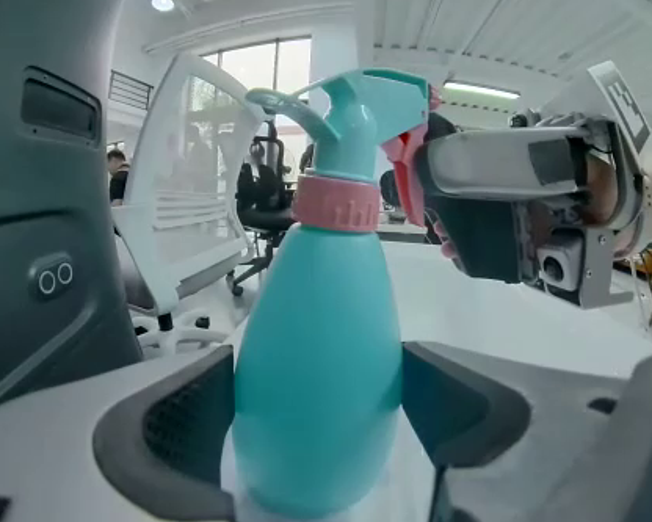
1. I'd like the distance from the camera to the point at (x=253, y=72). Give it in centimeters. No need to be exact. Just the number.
412
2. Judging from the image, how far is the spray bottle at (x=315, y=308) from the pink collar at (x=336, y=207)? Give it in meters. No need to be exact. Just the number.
0.03
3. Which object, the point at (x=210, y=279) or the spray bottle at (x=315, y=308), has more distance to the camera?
point at (x=210, y=279)
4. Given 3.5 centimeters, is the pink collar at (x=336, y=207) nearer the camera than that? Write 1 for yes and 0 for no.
0
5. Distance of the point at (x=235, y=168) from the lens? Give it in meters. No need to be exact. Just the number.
0.71
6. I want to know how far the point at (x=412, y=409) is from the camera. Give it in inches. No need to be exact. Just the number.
3
